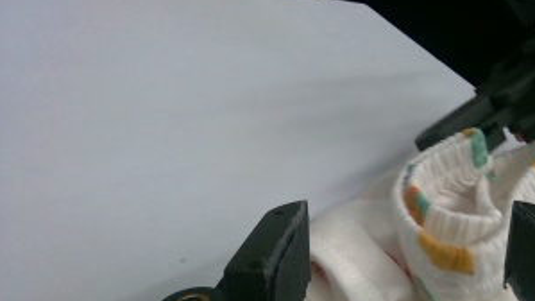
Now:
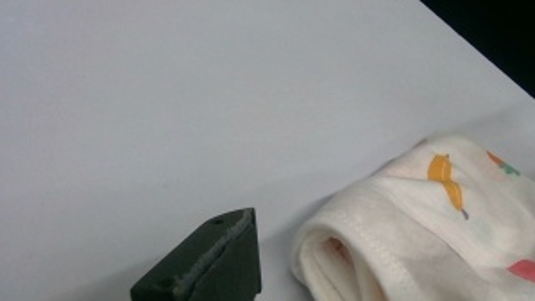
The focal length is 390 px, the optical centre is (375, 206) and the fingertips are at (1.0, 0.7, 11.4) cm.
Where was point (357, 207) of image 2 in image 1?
[332, 231]
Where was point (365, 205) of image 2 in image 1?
[340, 229]
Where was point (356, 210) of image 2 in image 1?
[332, 234]
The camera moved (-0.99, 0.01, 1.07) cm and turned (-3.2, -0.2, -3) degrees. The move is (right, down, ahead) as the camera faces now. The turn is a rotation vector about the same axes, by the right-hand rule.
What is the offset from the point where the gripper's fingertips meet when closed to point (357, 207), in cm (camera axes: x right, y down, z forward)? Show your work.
Same point in image 1: (332, 231)
Lens distortion: small
With the camera's turn undone = (332, 231) rotated by (3.2, 0.2, 3) degrees = (333, 207)
Parallax in x = 333 - 357 = -24 px
Pixels from centre = 333 - 375 = -42 px
Depth = (focal length * move right - pixels from centre * move ahead) / parallax = (390 * (-0.99) - (-42) * 1.07) / (-24) = (-386.1 - (-44.94)) / (-24) = -341.16 / (-24) = 14.2 cm
Right of the camera = (x - centre x) * depth / focal length = (357 - 375) * 14.2 / 390 = -0.7 cm
Down from the camera = (y - centre y) * depth / focal length = (207 - 206) * 14.2 / 390 = 0.0 cm
Offset = (right, down, depth) - fingertips = (-0.7, 0.0, 14.2) - (1.0, 0.7, 11.4) = (-1.7, -0.7, 2.8) cm
Would closing now pinch that exact spot? no
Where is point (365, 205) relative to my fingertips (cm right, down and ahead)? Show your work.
Same point in image 1: (340, 229)
Lens distortion: small
With the camera's turn undone = (340, 229) rotated by (3.2, 0.2, 3) degrees = (341, 205)
Parallax in x = 341 - 365 = -24 px
Pixels from centre = 341 - 375 = -34 px
Depth = (focal length * move right - pixels from centre * move ahead) / parallax = (390 * (-0.99) - (-34) * 1.07) / (-24) = (-386.1 - (-36.38)) / (-24) = -349.72 / (-24) = 14.6 cm
Right of the camera = (x - centre x) * depth / focal length = (365 - 375) * 14.6 / 390 = -0.4 cm
Down from the camera = (y - centre y) * depth / focal length = (205 - 206) * 14.6 / 390 = 0.0 cm
Offset = (right, down, depth) - fingertips = (-0.4, 0.0, 14.6) - (1.0, 0.7, 11.4) = (-1.4, -0.7, 3.2) cm
Would closing now pinch that exact spot? no
